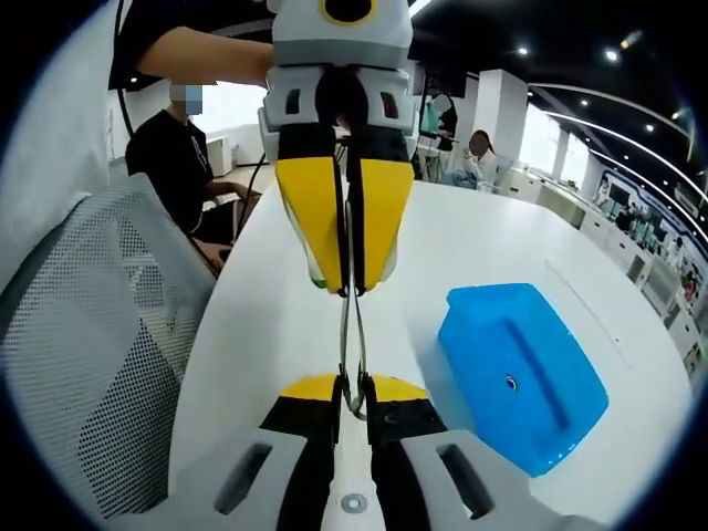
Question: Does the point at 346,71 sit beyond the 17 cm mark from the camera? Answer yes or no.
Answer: no

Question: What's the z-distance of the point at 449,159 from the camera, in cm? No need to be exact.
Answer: From where the picture was taken, the point at 449,159 is about 209 cm away.

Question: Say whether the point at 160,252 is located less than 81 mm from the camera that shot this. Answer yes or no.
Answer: no

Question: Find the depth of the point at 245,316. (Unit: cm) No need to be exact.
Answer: The distance from the camera to the point at 245,316 is 21 cm.

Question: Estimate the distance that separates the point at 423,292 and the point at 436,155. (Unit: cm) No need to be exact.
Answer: Taking depth into account, the point at 423,292 and the point at 436,155 are 222 cm apart.

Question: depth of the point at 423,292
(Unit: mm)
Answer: The point at 423,292 lies at roughly 263 mm from the camera.

